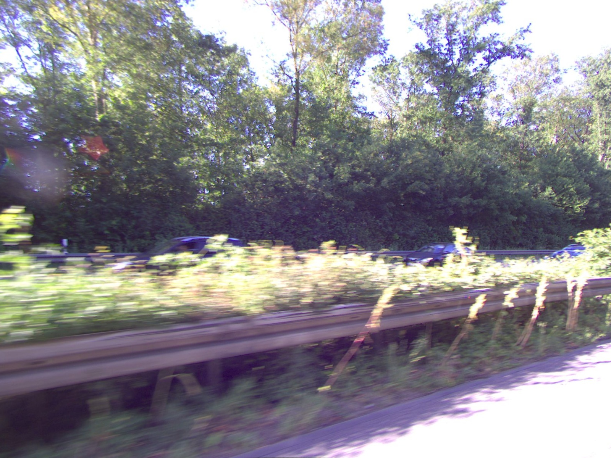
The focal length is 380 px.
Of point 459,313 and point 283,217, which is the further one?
point 283,217

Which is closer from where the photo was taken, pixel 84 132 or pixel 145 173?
pixel 84 132

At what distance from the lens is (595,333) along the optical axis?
579cm

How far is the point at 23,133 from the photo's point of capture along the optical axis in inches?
613

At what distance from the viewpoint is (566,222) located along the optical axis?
1610 inches

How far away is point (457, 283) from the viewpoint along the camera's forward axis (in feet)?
15.9

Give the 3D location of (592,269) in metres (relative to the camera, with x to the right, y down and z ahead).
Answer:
(6.08, 0.82, 8.21)

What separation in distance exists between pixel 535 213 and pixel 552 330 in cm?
3799

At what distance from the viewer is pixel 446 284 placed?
4.71 m

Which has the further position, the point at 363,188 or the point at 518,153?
the point at 518,153

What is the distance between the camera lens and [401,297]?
4.18 m

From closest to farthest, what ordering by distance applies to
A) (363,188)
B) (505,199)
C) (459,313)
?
(459,313) < (363,188) < (505,199)

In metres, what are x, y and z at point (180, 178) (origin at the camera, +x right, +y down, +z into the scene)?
(-6.84, -2.69, 20.38)

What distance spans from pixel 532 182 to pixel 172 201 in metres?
38.0

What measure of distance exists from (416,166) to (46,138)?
24369 mm

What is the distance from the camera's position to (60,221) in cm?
1725

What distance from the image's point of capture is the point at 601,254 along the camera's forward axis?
26.6ft

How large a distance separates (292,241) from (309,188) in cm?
345

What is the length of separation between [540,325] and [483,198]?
28.3 m

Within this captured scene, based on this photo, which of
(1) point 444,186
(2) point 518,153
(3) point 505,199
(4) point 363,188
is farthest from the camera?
(2) point 518,153

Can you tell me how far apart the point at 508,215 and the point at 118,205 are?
3051cm

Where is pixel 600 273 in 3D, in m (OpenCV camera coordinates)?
(6.16, 0.89, 8.11)

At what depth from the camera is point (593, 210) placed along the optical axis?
140ft
